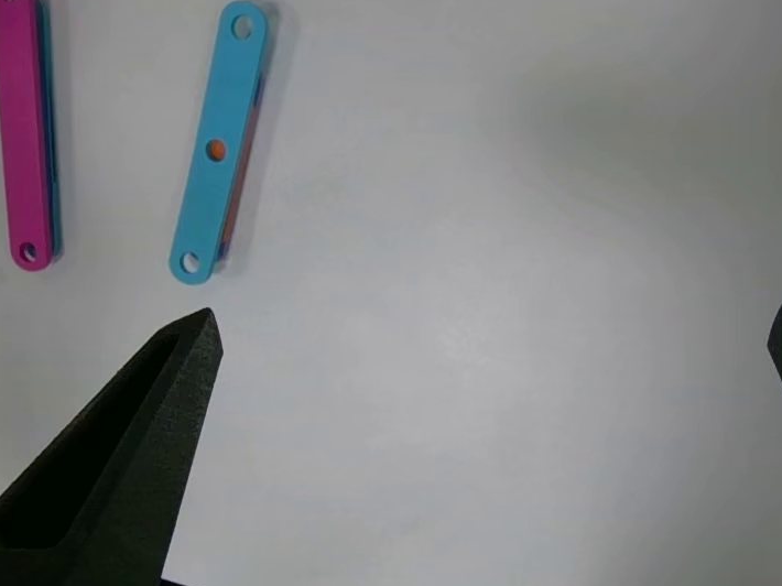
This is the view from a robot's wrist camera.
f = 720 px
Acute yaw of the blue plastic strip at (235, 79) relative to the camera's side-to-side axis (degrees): 73
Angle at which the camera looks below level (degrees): 73
